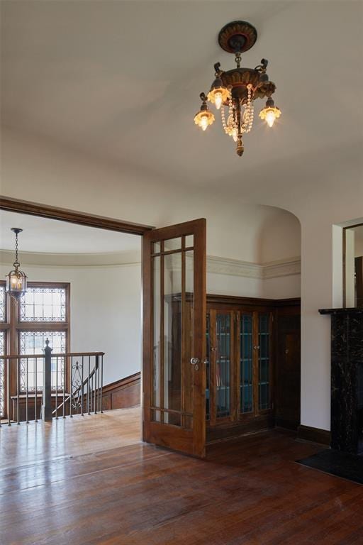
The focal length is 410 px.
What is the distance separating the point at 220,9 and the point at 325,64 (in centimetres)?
85

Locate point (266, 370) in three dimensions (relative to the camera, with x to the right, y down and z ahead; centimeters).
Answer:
(107, 123, 512)

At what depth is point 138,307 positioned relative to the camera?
8.46 meters

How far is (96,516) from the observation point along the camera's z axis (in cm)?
272

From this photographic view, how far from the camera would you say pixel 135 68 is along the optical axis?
2.62 meters

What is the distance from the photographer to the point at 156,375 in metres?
4.35

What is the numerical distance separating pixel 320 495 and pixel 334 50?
3083 mm

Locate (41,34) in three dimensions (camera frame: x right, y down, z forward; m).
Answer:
(-0.80, -1.36, 2.31)

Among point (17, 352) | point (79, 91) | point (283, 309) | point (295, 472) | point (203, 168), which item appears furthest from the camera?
point (17, 352)

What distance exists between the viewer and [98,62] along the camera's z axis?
255 centimetres

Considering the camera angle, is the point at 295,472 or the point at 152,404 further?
the point at 152,404

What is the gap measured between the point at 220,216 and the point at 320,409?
2.62 meters

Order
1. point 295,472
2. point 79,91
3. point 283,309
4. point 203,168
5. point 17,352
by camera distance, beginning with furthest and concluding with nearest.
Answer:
point 17,352 → point 283,309 → point 203,168 → point 295,472 → point 79,91

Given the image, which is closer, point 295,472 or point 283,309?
point 295,472

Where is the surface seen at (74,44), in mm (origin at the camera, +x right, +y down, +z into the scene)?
(-633, -1343, 2393)

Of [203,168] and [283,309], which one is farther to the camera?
[283,309]

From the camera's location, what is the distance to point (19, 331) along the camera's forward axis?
327 inches

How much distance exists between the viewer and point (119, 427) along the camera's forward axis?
202 inches

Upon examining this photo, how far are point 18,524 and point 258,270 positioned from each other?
4104mm

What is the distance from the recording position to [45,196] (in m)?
3.72

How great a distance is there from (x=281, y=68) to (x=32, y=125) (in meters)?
2.03

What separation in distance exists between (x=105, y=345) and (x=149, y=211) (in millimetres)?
4723

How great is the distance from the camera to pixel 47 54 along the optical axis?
248 centimetres
